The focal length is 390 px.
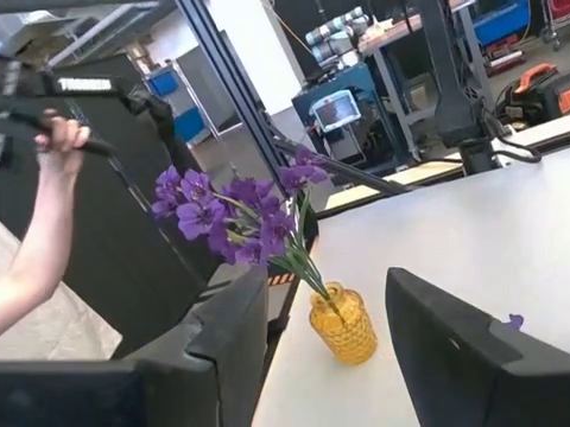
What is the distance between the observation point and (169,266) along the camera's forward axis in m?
2.802

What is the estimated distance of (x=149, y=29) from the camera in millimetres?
4676

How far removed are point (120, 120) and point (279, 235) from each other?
9.015ft

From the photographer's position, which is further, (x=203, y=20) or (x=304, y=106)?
(x=304, y=106)

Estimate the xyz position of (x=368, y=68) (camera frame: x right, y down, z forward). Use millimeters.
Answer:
(616, -1065, 2798)

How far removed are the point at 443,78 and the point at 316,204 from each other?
446mm

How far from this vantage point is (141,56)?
4.570 m

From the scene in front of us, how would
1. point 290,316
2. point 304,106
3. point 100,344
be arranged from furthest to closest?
point 304,106 → point 100,344 → point 290,316

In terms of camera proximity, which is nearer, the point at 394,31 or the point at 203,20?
the point at 203,20

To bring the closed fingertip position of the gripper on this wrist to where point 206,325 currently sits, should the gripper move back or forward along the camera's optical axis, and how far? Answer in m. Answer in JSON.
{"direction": "back", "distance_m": 0.039}

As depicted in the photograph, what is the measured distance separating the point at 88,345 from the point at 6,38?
13.293 feet

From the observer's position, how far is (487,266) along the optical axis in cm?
52.4

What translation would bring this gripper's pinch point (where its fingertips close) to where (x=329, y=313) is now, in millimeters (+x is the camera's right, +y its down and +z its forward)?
(44, 109, 377)

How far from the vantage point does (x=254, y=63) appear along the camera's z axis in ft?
14.107

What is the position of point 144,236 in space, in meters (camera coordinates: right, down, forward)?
(-0.969, 0.161, 2.669)

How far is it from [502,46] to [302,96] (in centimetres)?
206.5

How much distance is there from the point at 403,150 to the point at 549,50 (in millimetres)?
1955

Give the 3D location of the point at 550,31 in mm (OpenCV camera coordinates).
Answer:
(2421, -1662, 3410)

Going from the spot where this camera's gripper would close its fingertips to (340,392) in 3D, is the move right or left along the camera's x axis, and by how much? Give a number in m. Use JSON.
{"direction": "right", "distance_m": 0.056}

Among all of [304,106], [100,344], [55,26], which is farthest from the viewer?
[55,26]

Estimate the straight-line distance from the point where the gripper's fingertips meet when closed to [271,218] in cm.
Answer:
20.9

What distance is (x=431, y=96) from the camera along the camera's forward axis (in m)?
2.879

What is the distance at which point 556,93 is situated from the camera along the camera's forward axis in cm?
159.3

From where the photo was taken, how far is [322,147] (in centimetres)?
315.7

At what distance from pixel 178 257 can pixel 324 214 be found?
2202 millimetres

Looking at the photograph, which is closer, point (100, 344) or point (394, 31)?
point (100, 344)

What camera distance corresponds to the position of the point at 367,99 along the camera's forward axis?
112.08 inches
